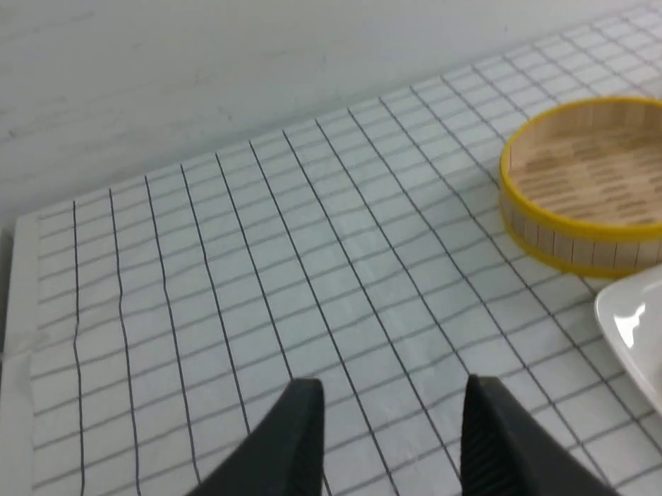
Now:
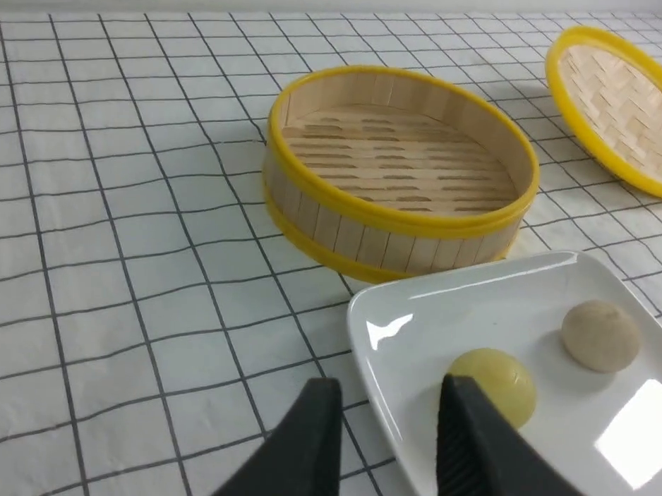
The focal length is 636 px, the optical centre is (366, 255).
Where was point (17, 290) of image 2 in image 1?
[363, 329]
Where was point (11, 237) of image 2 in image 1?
[347, 295]
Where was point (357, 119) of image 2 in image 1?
[567, 146]
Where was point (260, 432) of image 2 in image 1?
[548, 403]
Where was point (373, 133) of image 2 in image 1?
[584, 155]
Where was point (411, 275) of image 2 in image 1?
[641, 269]
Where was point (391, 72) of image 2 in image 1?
[588, 101]
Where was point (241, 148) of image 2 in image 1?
[479, 192]
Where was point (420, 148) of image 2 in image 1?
[627, 158]
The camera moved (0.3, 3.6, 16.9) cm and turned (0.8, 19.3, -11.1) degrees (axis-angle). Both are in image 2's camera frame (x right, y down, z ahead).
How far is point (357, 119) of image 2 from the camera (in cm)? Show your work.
Match in image 1: (567, 146)
Lens distortion: small
Corrected for the turn = (567, 146) rotated by (-0.8, -19.3, 11.1) degrees = (363, 179)
Parallax in y = 179 - 119 = 60 px
Pixels from centre = 179 - 255 = -76 px
Depth = (focal length × move down - pixels from centre × move ahead) / parallax = (636 × 3.6 - (-76) × 16.9) / 60 = (2289.6 - (-1284.4)) / 60 = 3574 / 60 = 59.6 cm
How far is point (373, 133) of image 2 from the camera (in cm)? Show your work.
Match in image 1: (584, 155)
Lens distortion: small
Corrected for the turn = (584, 155) rotated by (-0.8, -19.3, 11.1) degrees = (376, 191)
Parallax in y = 191 - 133 = 58 px
Pixels from centre = 191 - 255 = -64 px
Depth = (focal length × move down - pixels from centre × move ahead) / parallax = (636 × 3.6 - (-64) × 16.9) / 58 = (2289.6 - (-1081.6)) / 58 = 3371.2 / 58 = 58.1 cm
